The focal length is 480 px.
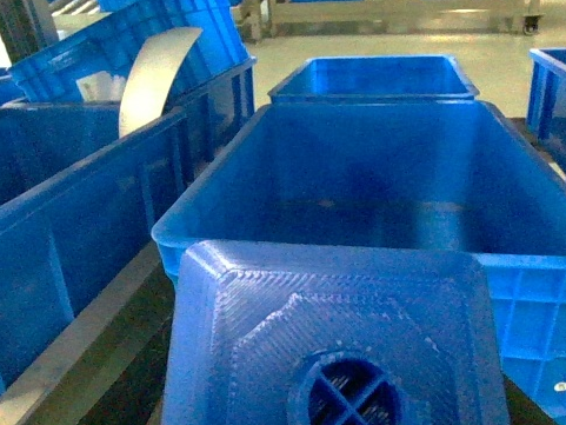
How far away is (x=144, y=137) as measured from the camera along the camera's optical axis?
62.6 cm

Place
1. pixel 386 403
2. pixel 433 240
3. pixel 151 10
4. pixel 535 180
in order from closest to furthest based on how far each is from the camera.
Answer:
1. pixel 386 403
2. pixel 535 180
3. pixel 433 240
4. pixel 151 10

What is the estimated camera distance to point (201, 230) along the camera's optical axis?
1.438ft

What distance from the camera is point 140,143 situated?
0.618 metres

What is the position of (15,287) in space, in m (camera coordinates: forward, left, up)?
(0.428, 0.245, -0.069)

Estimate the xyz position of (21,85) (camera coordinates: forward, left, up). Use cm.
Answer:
(85.3, 48.1, 23.5)

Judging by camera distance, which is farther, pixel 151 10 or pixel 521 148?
pixel 151 10

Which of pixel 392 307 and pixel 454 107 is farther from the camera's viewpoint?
pixel 454 107

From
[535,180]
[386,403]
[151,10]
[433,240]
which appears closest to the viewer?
[386,403]

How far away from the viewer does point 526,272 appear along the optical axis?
30.4 centimetres

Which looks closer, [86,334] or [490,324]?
[490,324]

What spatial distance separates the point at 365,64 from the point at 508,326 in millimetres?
863

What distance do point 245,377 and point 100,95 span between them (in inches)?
33.92

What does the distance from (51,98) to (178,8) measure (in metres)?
0.286

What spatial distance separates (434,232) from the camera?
66.3 cm

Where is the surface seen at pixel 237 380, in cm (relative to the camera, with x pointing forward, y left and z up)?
(6.1, 0.6, -2.1)

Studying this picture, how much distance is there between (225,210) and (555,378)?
32.7 centimetres

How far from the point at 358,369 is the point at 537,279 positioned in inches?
11.35

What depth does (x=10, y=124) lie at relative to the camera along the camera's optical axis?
814mm

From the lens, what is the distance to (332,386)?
61mm

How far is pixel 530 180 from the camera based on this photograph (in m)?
0.462

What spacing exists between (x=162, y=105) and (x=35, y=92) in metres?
0.331

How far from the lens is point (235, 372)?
6.1cm
